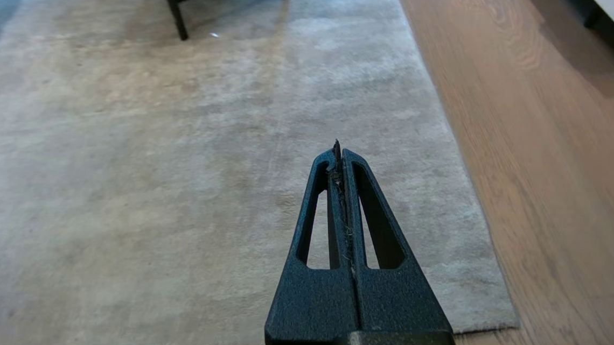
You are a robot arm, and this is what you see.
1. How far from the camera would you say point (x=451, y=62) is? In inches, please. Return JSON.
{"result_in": 40.1}
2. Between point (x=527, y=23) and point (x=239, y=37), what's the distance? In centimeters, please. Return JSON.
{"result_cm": 90.9}
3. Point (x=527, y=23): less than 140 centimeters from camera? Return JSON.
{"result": true}
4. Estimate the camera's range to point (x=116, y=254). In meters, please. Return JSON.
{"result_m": 0.782}
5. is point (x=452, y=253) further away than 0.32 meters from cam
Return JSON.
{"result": true}
